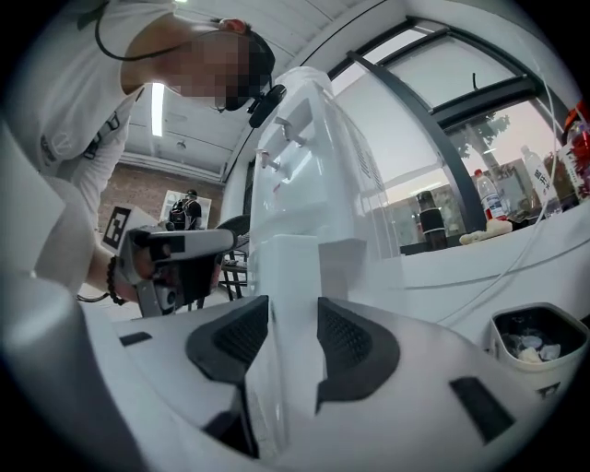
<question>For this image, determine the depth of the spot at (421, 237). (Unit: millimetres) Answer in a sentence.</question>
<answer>The spot at (421, 237) has a depth from the camera of 572mm.</answer>
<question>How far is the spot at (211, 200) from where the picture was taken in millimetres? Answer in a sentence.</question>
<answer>The distance between the lens and the spot at (211, 200) is 3108mm.</answer>
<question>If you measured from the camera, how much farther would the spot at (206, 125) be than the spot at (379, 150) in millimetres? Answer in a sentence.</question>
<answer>Behind the spot at (379, 150), at a greater camera distance, sits the spot at (206, 125), by 1196mm.</answer>
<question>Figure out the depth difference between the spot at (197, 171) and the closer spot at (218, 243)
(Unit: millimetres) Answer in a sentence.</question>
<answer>The depth gap between the spot at (218, 243) and the farther spot at (197, 171) is 2534mm.</answer>
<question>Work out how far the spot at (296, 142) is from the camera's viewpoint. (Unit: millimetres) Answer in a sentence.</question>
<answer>In this image, the depth of the spot at (296, 142) is roughly 316mm.</answer>
